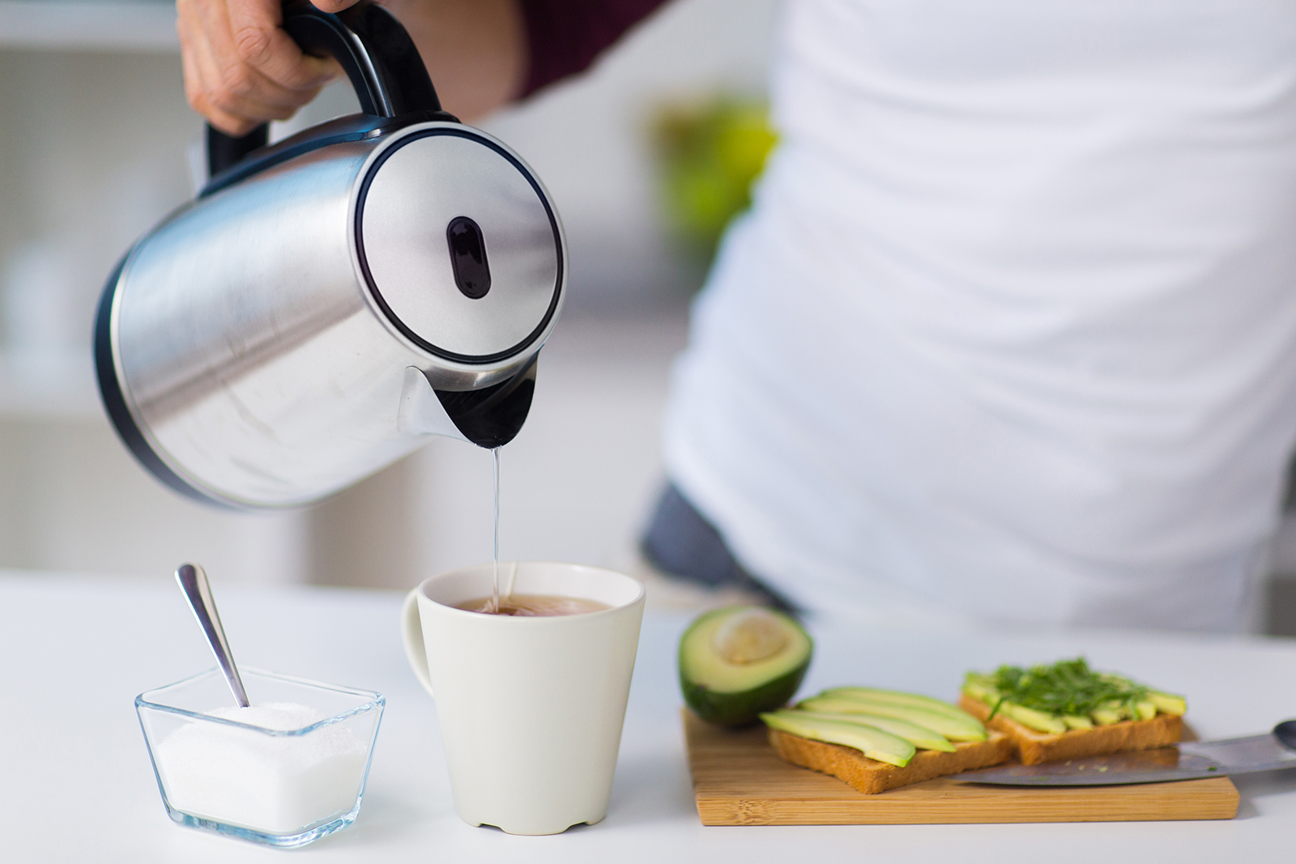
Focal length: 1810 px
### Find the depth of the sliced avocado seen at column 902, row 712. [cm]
Estimated at 78.3 centimetres.

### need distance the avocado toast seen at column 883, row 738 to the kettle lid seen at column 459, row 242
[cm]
Roughly 26.8 centimetres in a straight line.

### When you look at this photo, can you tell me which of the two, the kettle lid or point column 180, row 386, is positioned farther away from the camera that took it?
Point column 180, row 386.

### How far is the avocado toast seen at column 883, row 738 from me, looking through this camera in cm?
Around 74.1 centimetres.

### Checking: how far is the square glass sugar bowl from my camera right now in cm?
Looks like 68.3 centimetres.

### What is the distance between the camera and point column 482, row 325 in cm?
66.7 centimetres from the camera.

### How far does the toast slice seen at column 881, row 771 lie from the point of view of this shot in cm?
Estimated at 72.9 centimetres.

